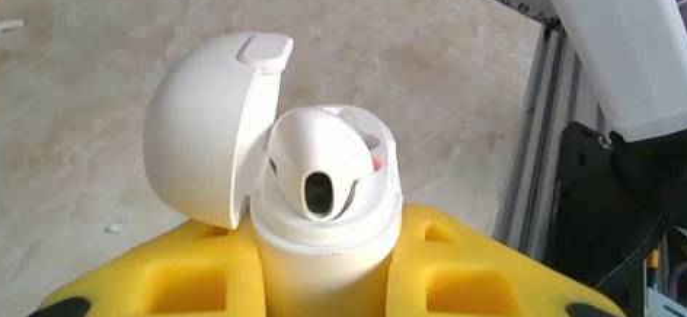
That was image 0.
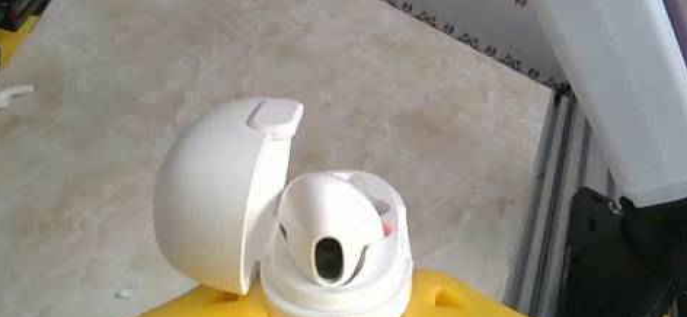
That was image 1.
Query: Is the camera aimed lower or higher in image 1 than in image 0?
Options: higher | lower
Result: higher
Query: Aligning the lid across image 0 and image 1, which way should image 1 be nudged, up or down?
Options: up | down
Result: up
